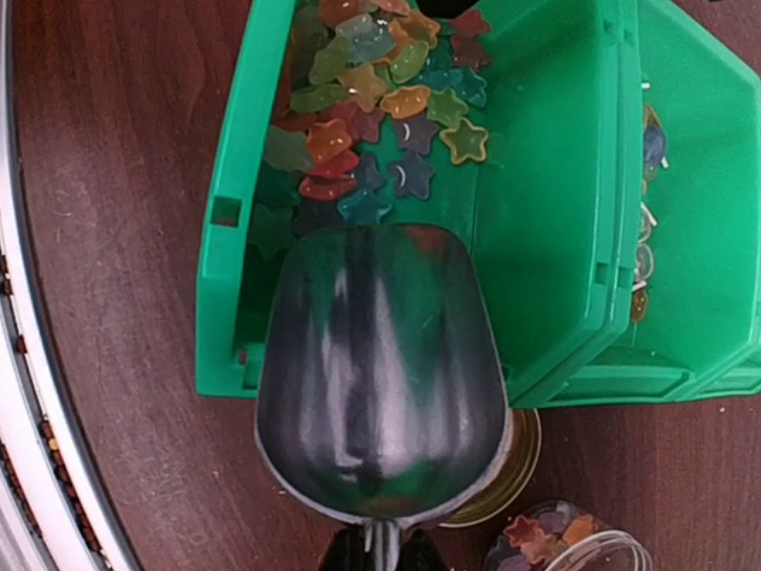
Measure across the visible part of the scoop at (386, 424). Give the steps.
True size ≈ 5.7 cm
Endpoints: (260, 451), (506, 400)
Apparent size = √((506 - 260)² + (451 - 400)²) = 251 px
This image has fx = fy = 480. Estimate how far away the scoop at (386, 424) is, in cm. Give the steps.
Distance from the camera = focal length · true size / apparent size = 480 · 5.7 / 251 = 10.9 cm
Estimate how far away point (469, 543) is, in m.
0.246
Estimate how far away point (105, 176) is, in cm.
19.2
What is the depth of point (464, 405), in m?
0.105
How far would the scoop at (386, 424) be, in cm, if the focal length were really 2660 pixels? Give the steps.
Distance from the camera = focal length · true size / apparent size = 2660 · 5.7 / 251 = 60.4 cm
